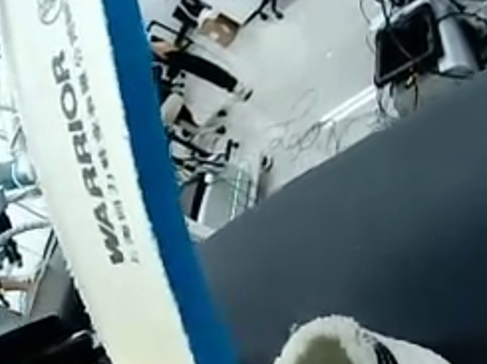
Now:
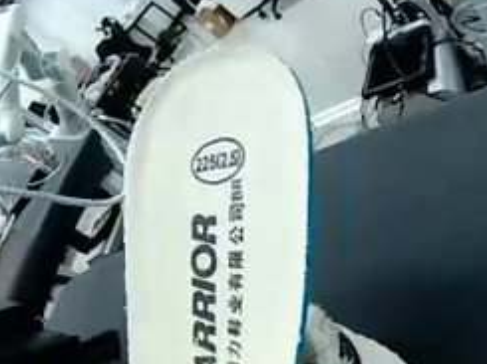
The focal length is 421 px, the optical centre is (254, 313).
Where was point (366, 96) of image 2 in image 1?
[380, 84]
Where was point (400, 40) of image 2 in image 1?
[403, 22]
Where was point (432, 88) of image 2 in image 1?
[443, 66]
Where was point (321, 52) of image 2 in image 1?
[328, 46]
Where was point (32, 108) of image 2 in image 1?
hidden
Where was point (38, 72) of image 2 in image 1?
hidden
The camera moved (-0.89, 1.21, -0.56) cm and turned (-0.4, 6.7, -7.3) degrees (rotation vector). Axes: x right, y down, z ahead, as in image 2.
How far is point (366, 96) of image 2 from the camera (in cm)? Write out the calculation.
In image 1: (380, 84)
Lens distortion: too large to triangulate
Depth by eye ≈ 93.2 cm
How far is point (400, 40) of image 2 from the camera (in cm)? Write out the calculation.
In image 1: (403, 22)
Lens distortion: too large to triangulate
Depth by eye ≈ 92.9 cm
